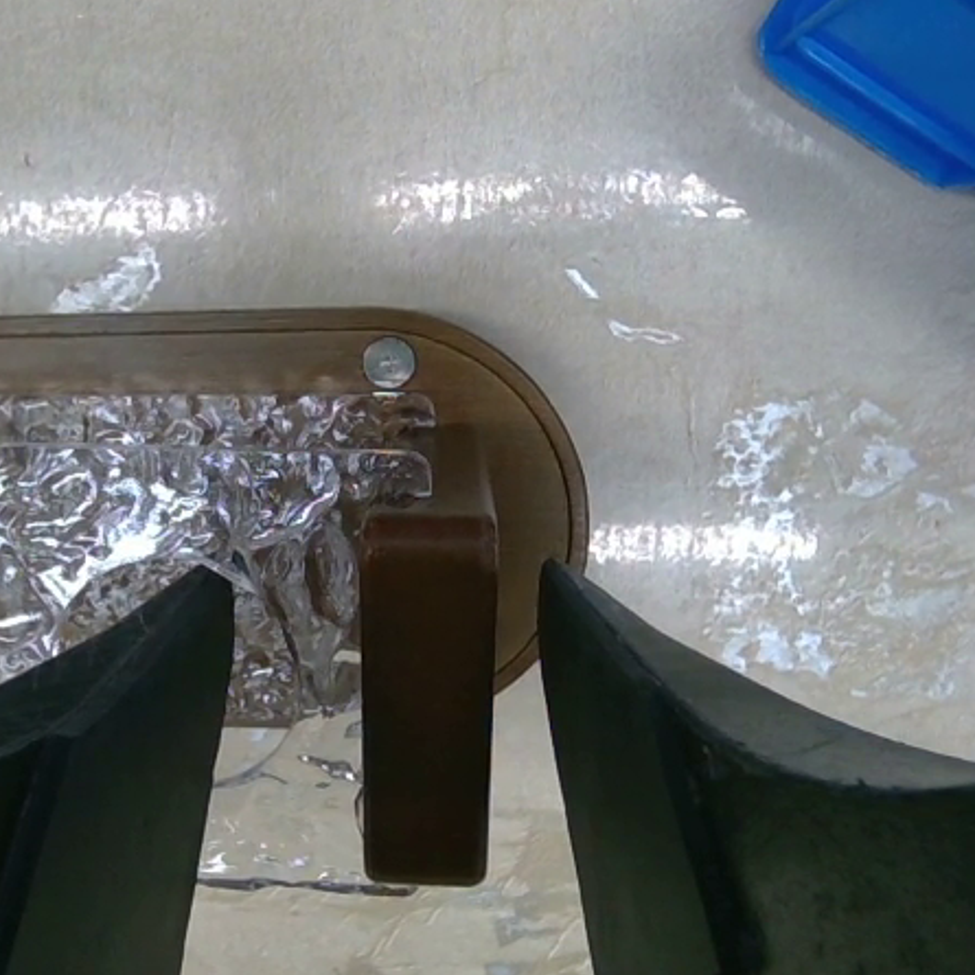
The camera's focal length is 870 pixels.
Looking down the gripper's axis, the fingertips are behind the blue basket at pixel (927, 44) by 0.070 meters.
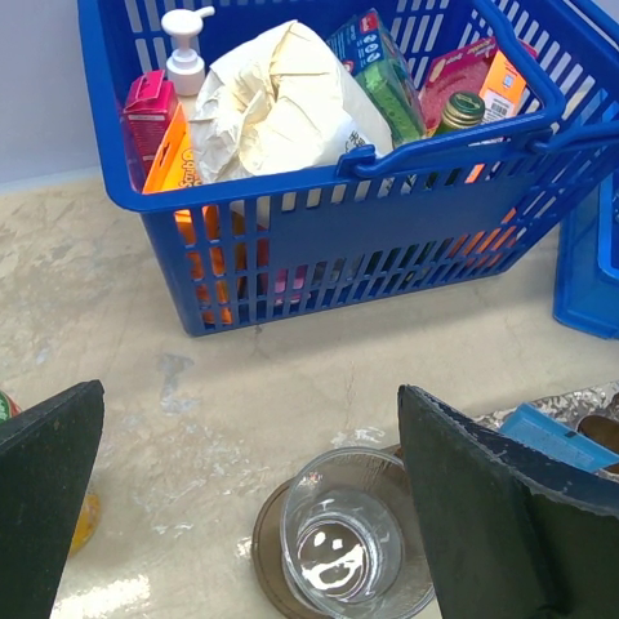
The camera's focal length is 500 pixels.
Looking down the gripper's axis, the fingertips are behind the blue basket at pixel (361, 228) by 0.201 meters.
